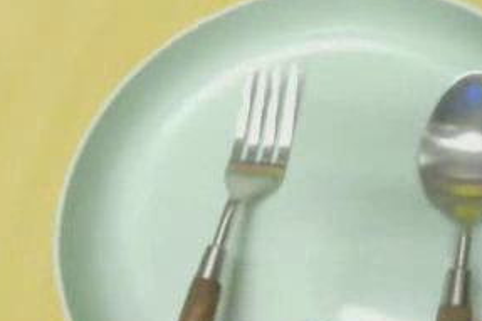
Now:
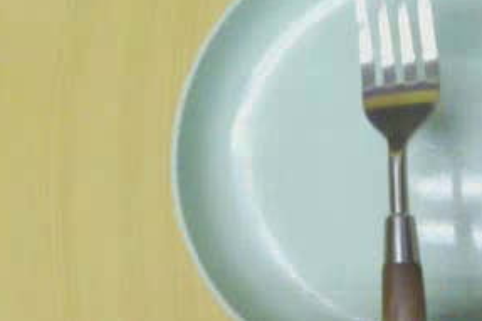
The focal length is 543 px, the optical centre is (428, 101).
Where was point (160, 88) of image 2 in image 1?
[85, 117]
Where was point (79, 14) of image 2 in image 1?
[38, 31]
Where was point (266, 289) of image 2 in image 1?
out of view
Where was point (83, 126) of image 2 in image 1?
[2, 138]
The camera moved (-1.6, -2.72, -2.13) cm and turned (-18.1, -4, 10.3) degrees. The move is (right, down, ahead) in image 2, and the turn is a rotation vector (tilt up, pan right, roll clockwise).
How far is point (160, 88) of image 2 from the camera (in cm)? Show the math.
In image 1: (85, 117)
Lens distortion: too large to triangulate
Depth by eye ~ 25.3 cm
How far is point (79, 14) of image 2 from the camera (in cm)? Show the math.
In image 1: (38, 31)
Lens distortion: too large to triangulate
Depth by eye ~ 27.3 cm
